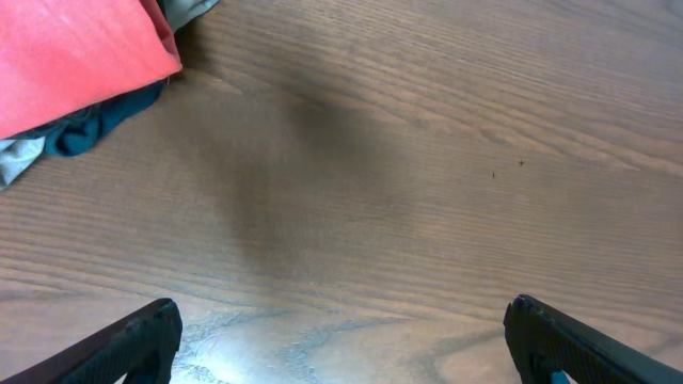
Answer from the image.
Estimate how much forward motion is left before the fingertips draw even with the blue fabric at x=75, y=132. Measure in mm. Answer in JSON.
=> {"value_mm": 172}
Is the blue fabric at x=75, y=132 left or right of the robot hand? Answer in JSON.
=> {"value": "left"}
